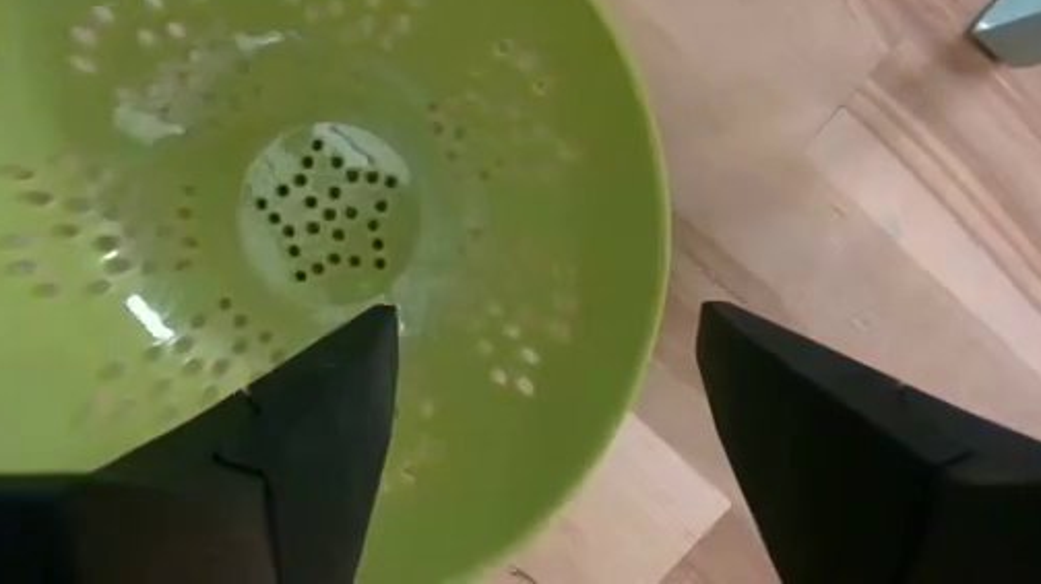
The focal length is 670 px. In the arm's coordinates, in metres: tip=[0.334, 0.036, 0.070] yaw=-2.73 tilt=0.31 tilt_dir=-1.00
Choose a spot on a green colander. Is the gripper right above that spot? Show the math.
Green colander: pixel (242, 108)
Spot straight below the gripper: (554, 290)
Gap right in the image ≈ -0.081 m
Gap up in the image ≈ 0.043 m
Image right, in the arm's axes = (cos(yaw), sin(yaw)) = (cos(-2.73), sin(-2.73)) = (-0.916, -0.400)
Image up, in the arm's axes = (-sin(yaw), cos(yaw)) = (0.400, -0.916)
Move = gap right × image right + gap up × image up = -0.081 × (-0.916, -0.400) + 0.043 × (0.400, -0.916) = (0.091, -0.007) m
Goal = tip + move = (0.334, 0.036) + (0.091, -0.007) = (0.425, 0.029) m
Distance to move = √(0.091² + (-0.007)²) = 0.091 m
Lined up (within 0.02 m)? 0.091 ≥ 0.02, so no
